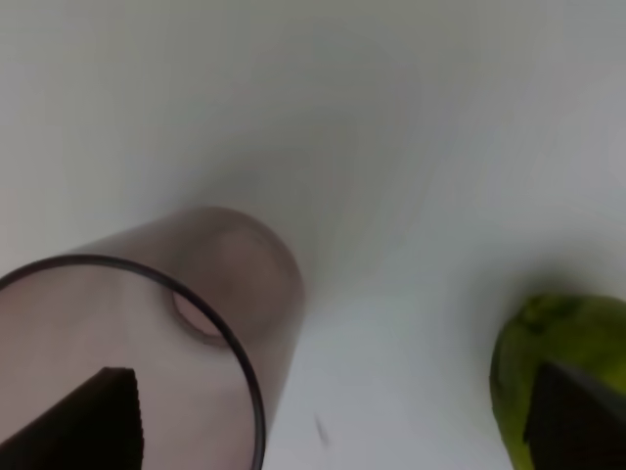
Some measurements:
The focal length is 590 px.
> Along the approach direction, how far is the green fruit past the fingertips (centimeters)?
About 4.1 centimeters.
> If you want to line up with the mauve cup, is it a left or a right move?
Left.
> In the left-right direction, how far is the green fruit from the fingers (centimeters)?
Best guess: 7.0 centimeters to the right.
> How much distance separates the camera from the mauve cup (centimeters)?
Roughly 22.6 centimeters.
